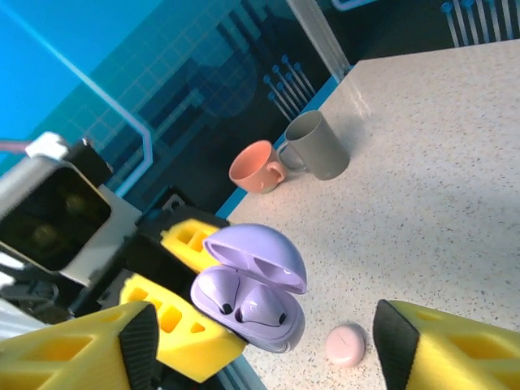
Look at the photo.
[INFO] the earbud near [261, 308] width (real) (millimeters): 15
[INFO] Euclidean the case near [253, 251]–the earbud near [261, 308] (millimeters): 20
[INFO] measured depth of the case near [253, 251] (millimeters): 117
